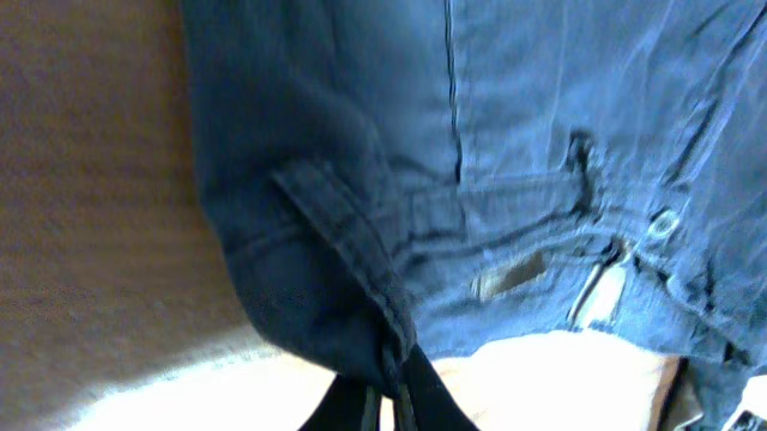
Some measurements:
how much to nudge the hand left or right for the navy fabric at column 438, row 138
(Unit: mm) Answer in JSON. Use signs: + is right. Answer: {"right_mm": 17}
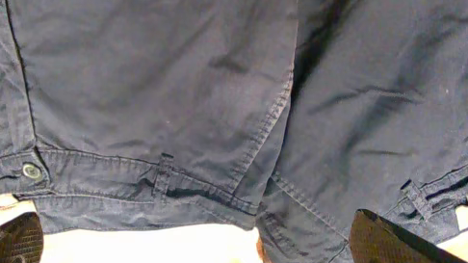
how much to nudge the hand left or right for the navy fabric at column 255, row 88
(Unit: mm) Answer in JSON. Use signs: + is right. Answer: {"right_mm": 51}
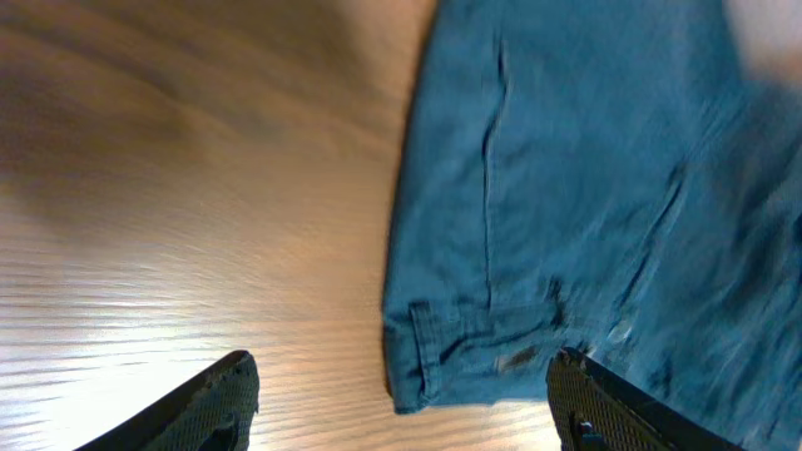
how much to nudge the hand left or right for the navy fabric at column 597, row 233
(Unit: mm) Answer in JSON. Positive means right. Answer: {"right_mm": 145}
